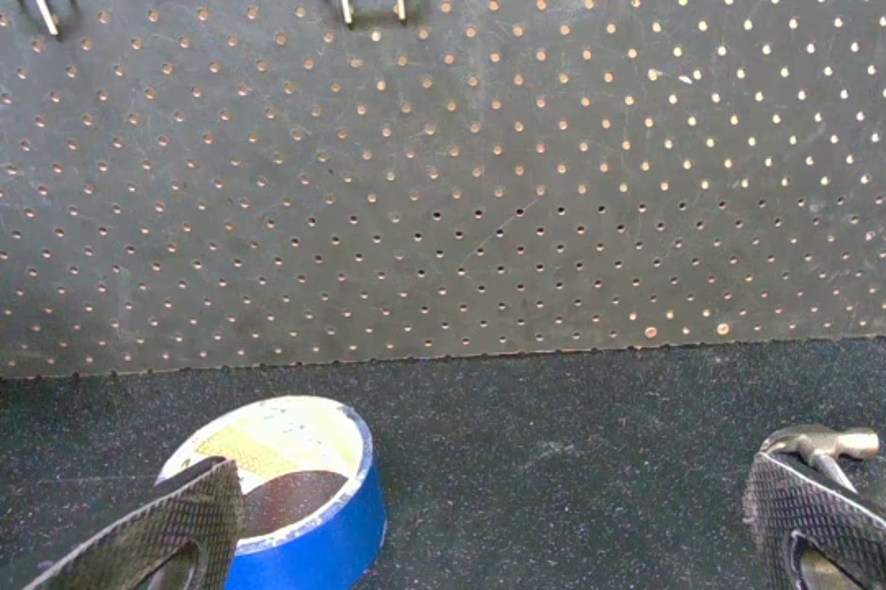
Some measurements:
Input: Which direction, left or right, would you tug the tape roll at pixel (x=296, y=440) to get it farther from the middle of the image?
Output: left
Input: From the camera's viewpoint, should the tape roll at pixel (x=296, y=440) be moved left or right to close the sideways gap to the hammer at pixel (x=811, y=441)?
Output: right
